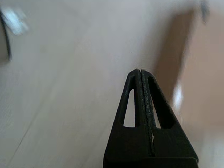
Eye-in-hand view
Guess how far the surface at <75, 42> is from the lens. Tell me briefly.
Answer:
The depth of the surface at <75, 42> is 20.0 inches.
What's the camera's distance to the surface at <55, 72>? Use a full sentence.
Answer:
From the lens, the surface at <55, 72> is about 20.7 inches away.
Are the camera and the surface at <5, 138> less than 50 inches apart?
Answer:
yep
Looking at this photo, what's the depth of the surface at <79, 4>? Use a full sentence.
Answer:
The distance between the lens and the surface at <79, 4> is 19.0 inches.
Not the pixel distance, the real one: how far is the surface at <69, 84> from the surface at <79, 4>? Use a full sentence.
Answer:
The segment joining the surface at <69, 84> and the surface at <79, 4> has a length of 9.2 inches.
Estimate depth: the surface at <128, 40>. Use a full sentence.
Answer:
From the look of it, the surface at <128, 40> is 20.5 inches from the camera.
